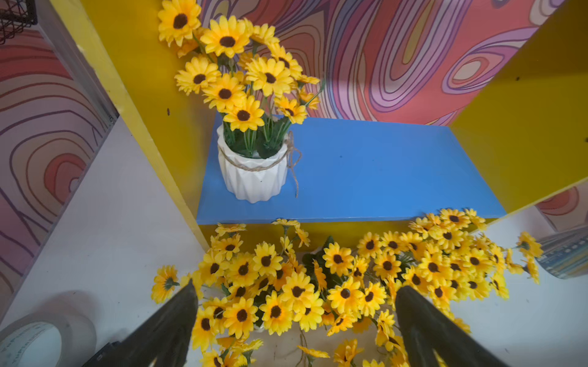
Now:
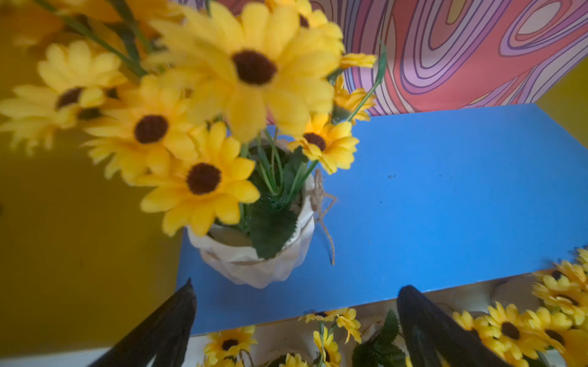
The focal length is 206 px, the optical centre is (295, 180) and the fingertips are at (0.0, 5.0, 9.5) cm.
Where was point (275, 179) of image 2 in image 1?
[269, 133]
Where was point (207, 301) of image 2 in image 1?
[218, 205]
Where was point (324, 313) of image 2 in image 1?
[287, 219]
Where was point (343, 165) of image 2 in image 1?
[299, 122]
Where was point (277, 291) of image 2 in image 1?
[262, 206]
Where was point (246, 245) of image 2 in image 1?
[252, 158]
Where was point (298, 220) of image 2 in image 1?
[278, 151]
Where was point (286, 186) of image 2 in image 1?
[274, 136]
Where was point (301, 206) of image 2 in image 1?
[280, 146]
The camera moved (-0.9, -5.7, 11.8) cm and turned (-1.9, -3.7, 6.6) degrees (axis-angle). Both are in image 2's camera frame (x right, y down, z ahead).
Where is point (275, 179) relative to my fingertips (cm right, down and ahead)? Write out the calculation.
Match in image 1: (269, 133)
Lens distortion: small, but non-square pixels can throw off triangulation
Depth ≈ 11.7 cm
Right of the camera = (x - centre x) * depth / focal length = (275 - 295) * 11.7 / 206 = -1.1 cm
Down from the camera = (y - centre y) * depth / focal length = (179 - 180) * 11.7 / 206 = -0.1 cm
From the fingertips = (right, down, depth) - fingertips = (-1.1, -0.1, 11.7) - (0.0, 5.0, 9.5) = (-1.1, -5.1, 2.2) cm
If I closed now, would that point be between the fingertips? no
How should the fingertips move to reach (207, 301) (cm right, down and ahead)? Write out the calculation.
Match in image 1: (218, 205)
Lens distortion: small
With the camera's turn undone = (218, 205) rotated by (1.9, 3.7, -6.6) degrees = (236, 205)
Parallax in y = 205 - 301 = -96 px
Pixels from centre = 205 - 180 = 25 px
Depth = (focal length * move down - pixels from centre * move ahead) / parallax = (206 * (-5.7) - 25 * 11.8) / (-96) = (-1174.2 - 295) / (-96) = -1469.2 / (-96) = 15.3 cm
Right of the camera ≈ -6.5 cm
Down from the camera ≈ 8.5 cm
From the fingertips = (right, down, depth) - fingertips = (-6.5, 8.5, 15.3) - (0.0, 5.0, 9.5) = (-6.5, 3.5, 5.8) cm
If I closed now, would that point be between the fingertips? no
